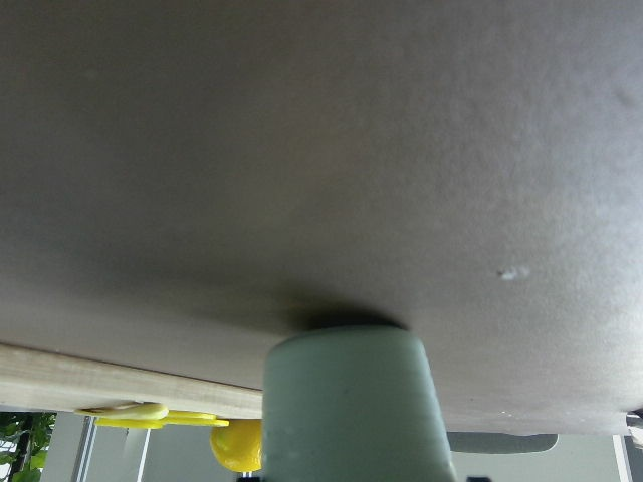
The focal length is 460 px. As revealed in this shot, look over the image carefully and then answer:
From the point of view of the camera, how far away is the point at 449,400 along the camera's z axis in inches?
14.69

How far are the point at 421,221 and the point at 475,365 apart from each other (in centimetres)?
15.9

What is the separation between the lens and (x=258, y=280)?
124 millimetres

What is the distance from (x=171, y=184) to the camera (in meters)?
0.080

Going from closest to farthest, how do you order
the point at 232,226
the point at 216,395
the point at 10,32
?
1. the point at 10,32
2. the point at 232,226
3. the point at 216,395

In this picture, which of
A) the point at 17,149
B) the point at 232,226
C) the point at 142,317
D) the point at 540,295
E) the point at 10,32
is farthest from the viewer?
the point at 142,317

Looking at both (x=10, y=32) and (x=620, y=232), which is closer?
(x=10, y=32)

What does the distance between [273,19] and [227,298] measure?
0.105m

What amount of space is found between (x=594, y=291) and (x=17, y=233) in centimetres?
14.0

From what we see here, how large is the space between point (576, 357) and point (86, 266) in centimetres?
19.1

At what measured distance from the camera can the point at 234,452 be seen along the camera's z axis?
44.0 cm

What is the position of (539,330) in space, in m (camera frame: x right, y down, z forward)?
(0.074, 0.031, 0.160)

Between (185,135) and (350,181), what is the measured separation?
0.088 feet

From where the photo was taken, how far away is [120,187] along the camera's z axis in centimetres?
8.2

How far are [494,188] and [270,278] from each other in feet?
0.213

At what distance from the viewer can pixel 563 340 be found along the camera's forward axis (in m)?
0.171

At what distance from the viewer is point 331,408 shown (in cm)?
12.0

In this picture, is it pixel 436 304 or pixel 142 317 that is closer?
pixel 436 304

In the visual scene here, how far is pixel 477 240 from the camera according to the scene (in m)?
0.095

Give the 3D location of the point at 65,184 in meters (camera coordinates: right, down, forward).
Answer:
(-0.045, -0.010, 0.082)

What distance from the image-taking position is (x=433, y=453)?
0.120 m

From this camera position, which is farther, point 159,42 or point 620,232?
point 620,232

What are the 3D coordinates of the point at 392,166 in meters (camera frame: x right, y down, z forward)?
(0.011, -0.011, 0.072)
